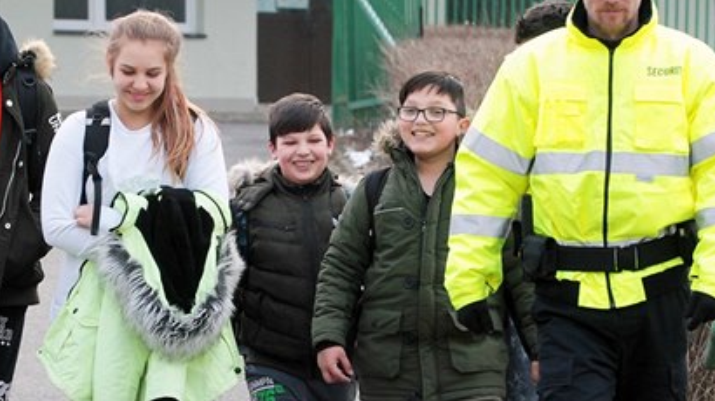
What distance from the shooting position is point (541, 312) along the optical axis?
8.05 metres

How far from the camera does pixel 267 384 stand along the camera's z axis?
933 centimetres

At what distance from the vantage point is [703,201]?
25.3ft

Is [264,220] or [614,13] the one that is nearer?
[614,13]

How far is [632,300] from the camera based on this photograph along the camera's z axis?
779 cm

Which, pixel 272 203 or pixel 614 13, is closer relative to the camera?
pixel 614 13

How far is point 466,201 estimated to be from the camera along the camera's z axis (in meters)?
8.01

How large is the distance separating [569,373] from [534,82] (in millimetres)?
759

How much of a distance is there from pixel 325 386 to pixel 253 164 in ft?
2.71

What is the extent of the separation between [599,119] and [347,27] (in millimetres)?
20715

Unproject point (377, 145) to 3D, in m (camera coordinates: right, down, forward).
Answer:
(0.06, -0.17, 9.60)

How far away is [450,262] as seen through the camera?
8.03m

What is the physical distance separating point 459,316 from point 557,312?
0.27 m

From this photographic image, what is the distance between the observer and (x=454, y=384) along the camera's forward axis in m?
8.84

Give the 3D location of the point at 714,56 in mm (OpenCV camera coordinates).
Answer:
(922, -372, 7922)

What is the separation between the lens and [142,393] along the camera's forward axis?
851cm

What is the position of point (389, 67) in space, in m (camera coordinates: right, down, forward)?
(0.24, -1.01, 23.24)

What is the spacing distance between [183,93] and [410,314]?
0.92m

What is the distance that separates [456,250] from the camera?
801 cm

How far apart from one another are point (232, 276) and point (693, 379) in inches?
107
